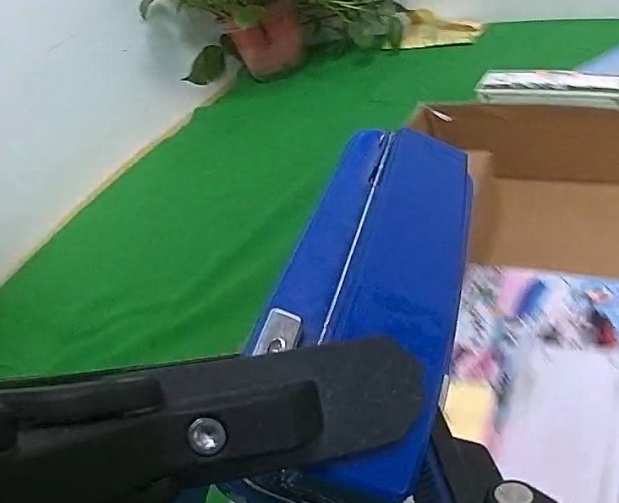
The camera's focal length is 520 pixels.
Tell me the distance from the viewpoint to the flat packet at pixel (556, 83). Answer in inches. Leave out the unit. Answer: 20.5
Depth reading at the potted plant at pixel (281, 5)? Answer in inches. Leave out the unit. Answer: 33.7
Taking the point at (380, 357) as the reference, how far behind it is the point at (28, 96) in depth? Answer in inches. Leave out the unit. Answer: 24.0
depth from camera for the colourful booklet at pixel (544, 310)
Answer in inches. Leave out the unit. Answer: 11.1
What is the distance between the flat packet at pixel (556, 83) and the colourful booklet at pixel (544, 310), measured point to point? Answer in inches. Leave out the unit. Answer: 14.0
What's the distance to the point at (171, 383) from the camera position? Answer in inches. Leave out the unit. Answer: 2.8
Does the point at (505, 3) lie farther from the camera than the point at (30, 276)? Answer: Yes
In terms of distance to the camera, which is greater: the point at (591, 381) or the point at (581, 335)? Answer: point at (581, 335)
